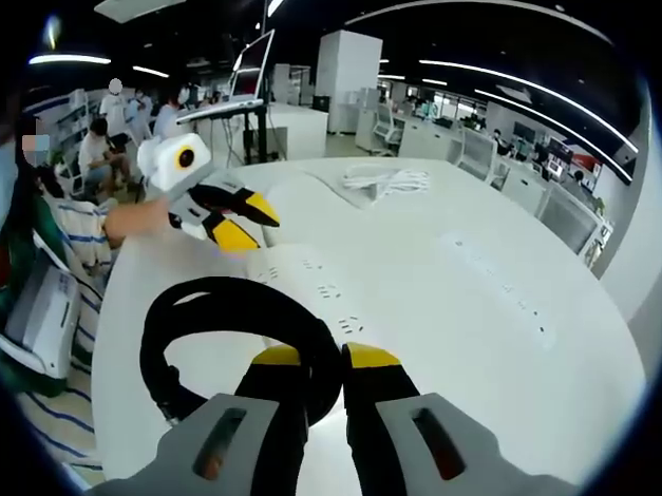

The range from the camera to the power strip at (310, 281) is 241 millimeters.
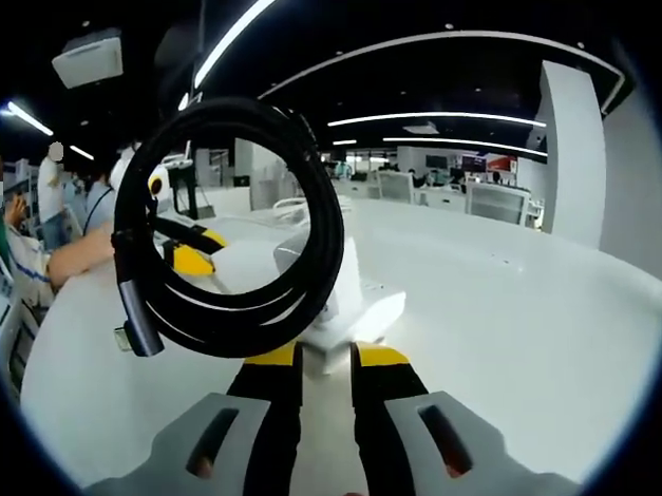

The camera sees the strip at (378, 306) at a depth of 138 millimeters.
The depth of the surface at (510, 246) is 389 millimeters.
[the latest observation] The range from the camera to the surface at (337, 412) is 100 millimeters.
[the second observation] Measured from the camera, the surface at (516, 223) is 1071 millimeters away.
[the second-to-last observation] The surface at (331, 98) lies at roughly 3775 millimeters from the camera.
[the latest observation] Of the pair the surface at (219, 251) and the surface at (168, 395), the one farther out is the surface at (219, 251).
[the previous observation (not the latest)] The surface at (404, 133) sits 2613 millimeters from the camera.
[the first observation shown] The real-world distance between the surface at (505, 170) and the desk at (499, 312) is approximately 2170 millimeters.
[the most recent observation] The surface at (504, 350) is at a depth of 133 millimeters.
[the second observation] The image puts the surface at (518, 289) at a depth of 220 millimeters.
